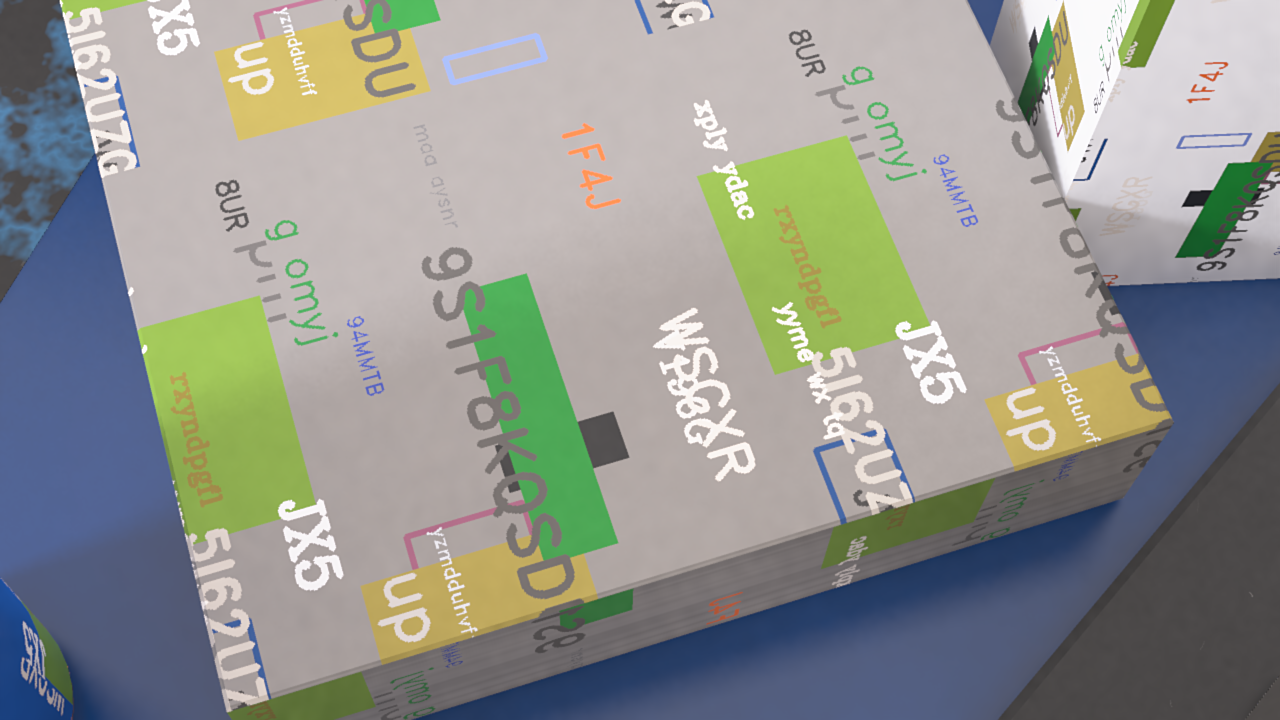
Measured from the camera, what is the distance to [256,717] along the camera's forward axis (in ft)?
1.128

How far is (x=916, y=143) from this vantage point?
390 millimetres

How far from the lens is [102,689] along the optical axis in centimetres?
37.9

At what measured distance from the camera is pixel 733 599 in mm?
374

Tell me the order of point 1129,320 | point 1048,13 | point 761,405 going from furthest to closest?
point 1129,320 → point 1048,13 → point 761,405

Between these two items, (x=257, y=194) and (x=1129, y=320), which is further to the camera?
(x=1129, y=320)

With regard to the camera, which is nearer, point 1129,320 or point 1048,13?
point 1048,13

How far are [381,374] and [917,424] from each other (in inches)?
4.13

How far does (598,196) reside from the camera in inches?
15.08

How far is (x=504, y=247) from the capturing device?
0.377 meters

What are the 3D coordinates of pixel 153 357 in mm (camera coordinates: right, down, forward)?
(-95, 0, 365)

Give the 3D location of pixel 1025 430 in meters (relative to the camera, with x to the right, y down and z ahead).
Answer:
(0.075, 0.014, 0.362)

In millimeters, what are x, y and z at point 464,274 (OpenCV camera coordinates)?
(-35, -17, 375)

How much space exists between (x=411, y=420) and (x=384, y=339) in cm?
1.9

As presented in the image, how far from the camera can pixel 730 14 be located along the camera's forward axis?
403 mm

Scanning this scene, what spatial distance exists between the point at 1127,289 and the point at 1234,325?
0.081 feet

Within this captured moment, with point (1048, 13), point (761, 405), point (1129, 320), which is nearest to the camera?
point (761, 405)

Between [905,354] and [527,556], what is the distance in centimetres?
8.5

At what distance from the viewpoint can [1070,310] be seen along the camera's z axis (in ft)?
1.224

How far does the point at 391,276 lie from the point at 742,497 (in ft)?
0.275

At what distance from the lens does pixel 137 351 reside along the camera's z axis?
41.2cm

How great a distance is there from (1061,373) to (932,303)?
0.029m
